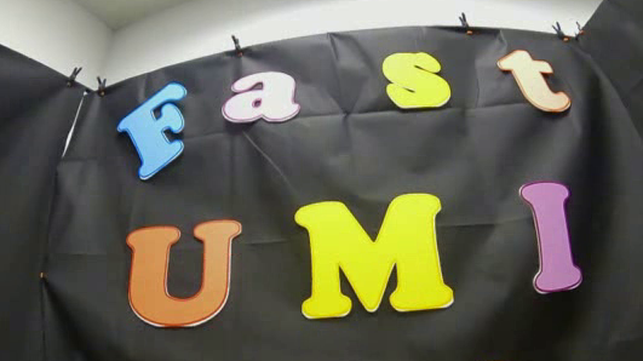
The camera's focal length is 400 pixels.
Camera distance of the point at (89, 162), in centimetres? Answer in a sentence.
The camera is separated from the point at (89, 162) by 102.0 cm.
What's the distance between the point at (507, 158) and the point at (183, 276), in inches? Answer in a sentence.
A string stretched from the point at (507, 158) to the point at (183, 276) would measure 32.3 in.
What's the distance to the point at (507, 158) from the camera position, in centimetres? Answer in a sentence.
The point at (507, 158) is at a depth of 82.5 cm.
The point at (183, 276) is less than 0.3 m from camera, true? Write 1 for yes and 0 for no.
0
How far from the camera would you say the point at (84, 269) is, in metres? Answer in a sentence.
The estimated depth of the point at (84, 269) from the camera is 0.826 m.
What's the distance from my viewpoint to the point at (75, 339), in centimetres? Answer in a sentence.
Seen from the camera, the point at (75, 339) lies at a depth of 74.3 cm.
